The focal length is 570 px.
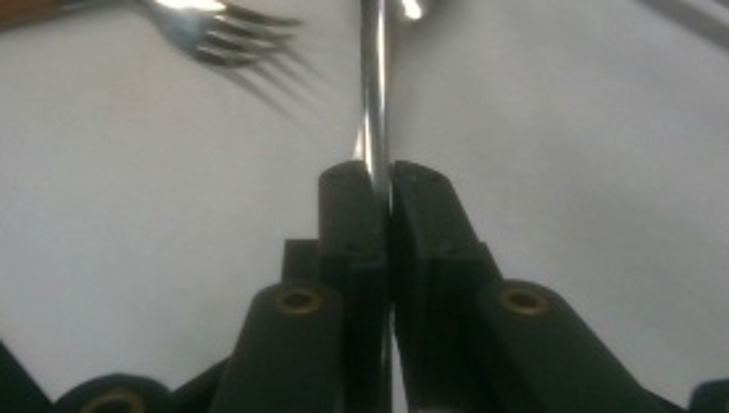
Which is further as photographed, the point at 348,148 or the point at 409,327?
the point at 348,148

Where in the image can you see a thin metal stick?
(372, 11)

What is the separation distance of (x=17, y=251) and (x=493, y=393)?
0.188 metres

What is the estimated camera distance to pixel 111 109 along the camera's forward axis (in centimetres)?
19.9

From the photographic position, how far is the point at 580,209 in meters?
0.170

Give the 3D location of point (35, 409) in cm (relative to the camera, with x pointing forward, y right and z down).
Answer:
(18.3, -10.7, 6.6)

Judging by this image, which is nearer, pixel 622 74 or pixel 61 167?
pixel 622 74

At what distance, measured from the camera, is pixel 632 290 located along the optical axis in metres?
0.165

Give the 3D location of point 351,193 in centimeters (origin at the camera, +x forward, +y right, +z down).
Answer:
(9.1, -0.2, -0.2)

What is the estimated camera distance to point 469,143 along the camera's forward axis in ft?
0.586

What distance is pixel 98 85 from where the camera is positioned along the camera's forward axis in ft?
0.663

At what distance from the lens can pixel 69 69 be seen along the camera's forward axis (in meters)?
0.205

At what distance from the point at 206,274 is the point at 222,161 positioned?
0.038 meters

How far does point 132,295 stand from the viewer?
0.186 m

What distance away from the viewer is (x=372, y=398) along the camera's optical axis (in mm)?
79

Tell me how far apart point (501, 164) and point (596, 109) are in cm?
3.3

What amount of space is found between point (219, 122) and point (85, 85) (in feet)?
0.186

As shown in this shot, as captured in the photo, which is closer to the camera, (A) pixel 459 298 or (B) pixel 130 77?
(A) pixel 459 298
